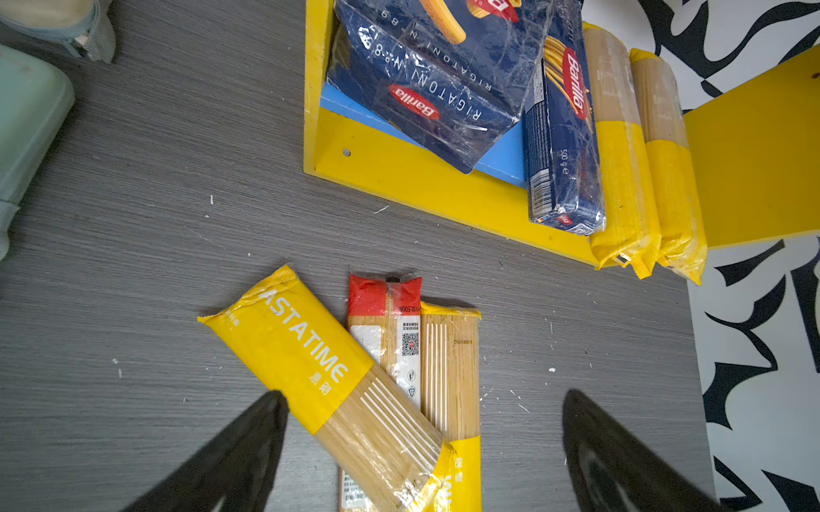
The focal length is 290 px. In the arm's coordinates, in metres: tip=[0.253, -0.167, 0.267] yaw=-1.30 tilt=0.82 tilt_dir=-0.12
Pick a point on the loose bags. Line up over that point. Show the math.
Loose bags: pixel (311, 354)
Spot straight below the gripper: (334, 357)
Gap right in the image ~ -0.022 m
Gap up in the image ~ 0.004 m
Image right, in the arm's axes = (cos(yaw), sin(yaw)) = (cos(-1.30), sin(-1.30)) = (0.267, -0.964)
Image up, in the arm's axes = (-sin(yaw), cos(yaw)) = (0.964, 0.267)
Move = gap right * image right + gap up * image up = -0.022 * (0.267, -0.964) + 0.004 * (0.964, 0.267) = (-0.002, 0.022) m
Goal = tip + move = (0.253, -0.167) + (-0.002, 0.022) = (0.251, -0.145) m
Length of the move = sqrt((-0.002)**2 + 0.022**2) = 0.022 m
Already lined up (within 0.02 m)? 0.022 >= 0.02, so no
